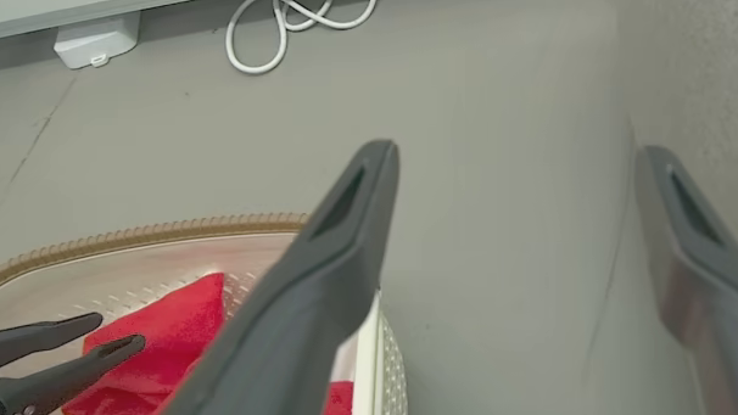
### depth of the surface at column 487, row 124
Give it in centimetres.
58.7 centimetres

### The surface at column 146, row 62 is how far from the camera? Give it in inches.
32.3 inches

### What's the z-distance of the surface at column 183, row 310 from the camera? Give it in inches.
16.9 inches

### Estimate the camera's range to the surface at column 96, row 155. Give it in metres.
0.740 metres

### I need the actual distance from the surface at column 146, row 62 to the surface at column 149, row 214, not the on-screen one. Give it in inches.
10.0 inches

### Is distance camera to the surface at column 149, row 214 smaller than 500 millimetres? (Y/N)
N

